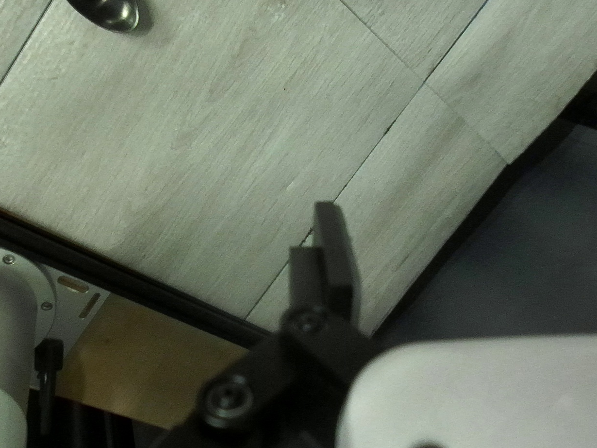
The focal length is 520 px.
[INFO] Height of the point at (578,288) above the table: 9.5 centimetres
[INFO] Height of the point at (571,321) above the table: 11.4 centimetres
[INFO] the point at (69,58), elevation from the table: 0.0 centimetres
